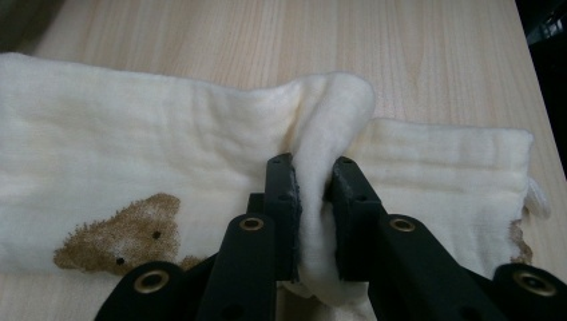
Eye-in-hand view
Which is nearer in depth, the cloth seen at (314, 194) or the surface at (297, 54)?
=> The cloth seen at (314, 194).
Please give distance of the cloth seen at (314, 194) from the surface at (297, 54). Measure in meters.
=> 0.08 metres.
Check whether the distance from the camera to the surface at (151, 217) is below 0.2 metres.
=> Yep.
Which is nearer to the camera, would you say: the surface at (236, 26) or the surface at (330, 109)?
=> The surface at (330, 109).
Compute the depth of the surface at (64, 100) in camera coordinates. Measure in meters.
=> 0.10 metres.
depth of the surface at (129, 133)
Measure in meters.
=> 0.10 metres.
